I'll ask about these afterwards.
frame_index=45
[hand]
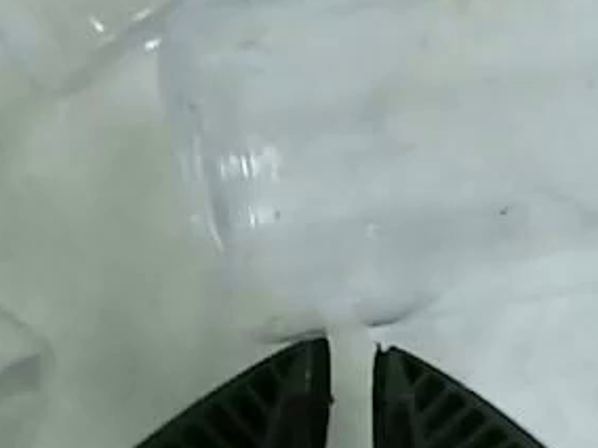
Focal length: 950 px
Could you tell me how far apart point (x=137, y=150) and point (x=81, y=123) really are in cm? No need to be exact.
1 centimetre
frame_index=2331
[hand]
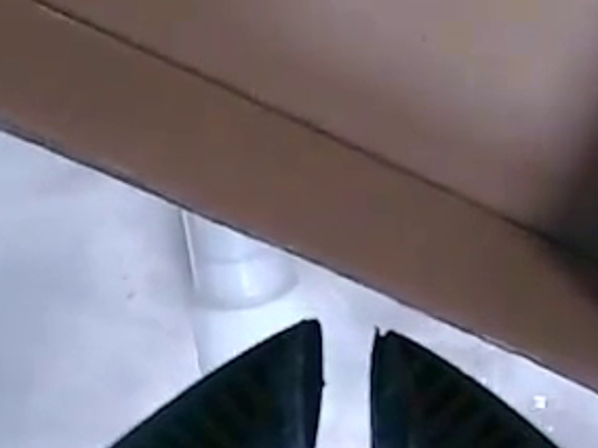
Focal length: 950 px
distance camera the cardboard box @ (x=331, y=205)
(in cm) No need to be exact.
16 centimetres
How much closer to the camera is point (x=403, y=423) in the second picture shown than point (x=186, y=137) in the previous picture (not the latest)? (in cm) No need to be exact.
3 centimetres
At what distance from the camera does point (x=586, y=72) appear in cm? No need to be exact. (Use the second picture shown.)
17 centimetres
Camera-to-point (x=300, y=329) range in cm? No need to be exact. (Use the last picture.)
14 centimetres
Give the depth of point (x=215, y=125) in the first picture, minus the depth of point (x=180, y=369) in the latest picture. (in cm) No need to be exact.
-5 centimetres
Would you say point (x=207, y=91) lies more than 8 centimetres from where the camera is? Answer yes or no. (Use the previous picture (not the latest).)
yes
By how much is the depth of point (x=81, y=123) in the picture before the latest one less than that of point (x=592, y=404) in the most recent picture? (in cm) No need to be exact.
4 centimetres
